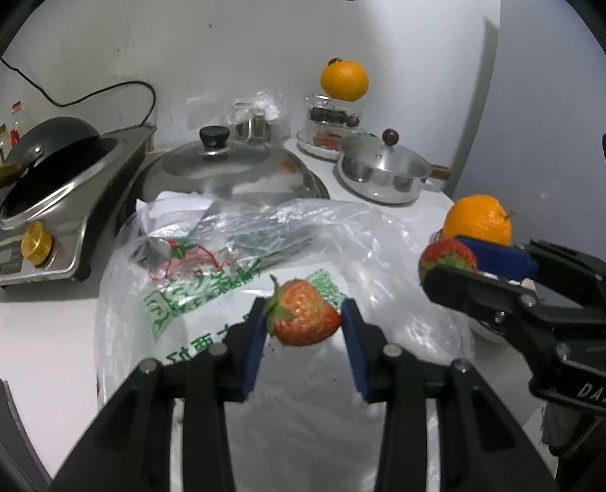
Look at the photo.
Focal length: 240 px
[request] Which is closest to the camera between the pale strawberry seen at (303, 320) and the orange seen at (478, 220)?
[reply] The pale strawberry is nearer the lens.
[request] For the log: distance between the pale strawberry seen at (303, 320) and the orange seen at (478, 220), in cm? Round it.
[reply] Around 22 cm, point to point.
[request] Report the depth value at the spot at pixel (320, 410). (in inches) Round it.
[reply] 6 in, roughly.
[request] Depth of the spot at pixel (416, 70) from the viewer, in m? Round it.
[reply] That's 0.49 m.
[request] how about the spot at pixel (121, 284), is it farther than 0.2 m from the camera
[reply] Nope
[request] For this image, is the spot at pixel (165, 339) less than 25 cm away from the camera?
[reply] Yep
